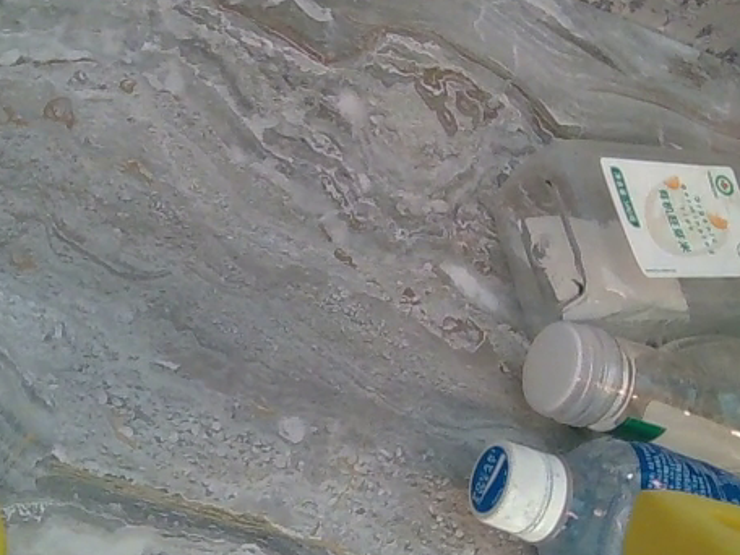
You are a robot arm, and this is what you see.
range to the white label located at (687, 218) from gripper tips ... 27.5 centimetres.
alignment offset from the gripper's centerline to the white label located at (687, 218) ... 17.4 centimetres to the right, 2.5 centimetres down.
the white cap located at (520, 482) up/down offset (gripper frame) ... 7.9 centimetres down.
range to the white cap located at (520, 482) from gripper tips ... 14.3 centimetres.
